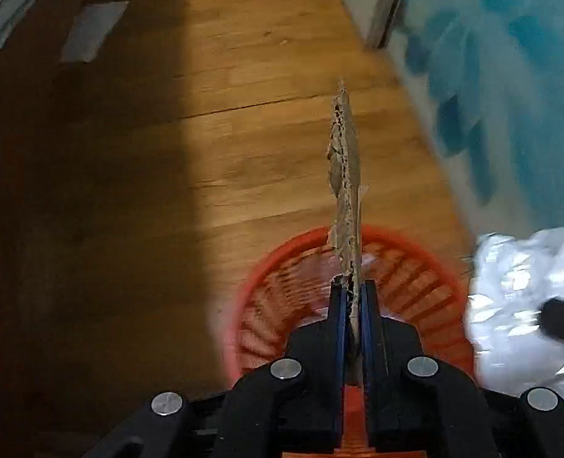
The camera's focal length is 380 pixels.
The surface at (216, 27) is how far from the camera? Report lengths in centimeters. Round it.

approx. 87 cm

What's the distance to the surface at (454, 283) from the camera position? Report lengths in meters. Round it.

approx. 0.37 m

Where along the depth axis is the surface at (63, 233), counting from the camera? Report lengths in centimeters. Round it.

approx. 66 cm

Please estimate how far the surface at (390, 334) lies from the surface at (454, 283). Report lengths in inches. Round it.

approx. 13 in

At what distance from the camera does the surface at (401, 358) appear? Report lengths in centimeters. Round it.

approx. 8 cm

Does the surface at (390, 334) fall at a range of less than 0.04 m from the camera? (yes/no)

no

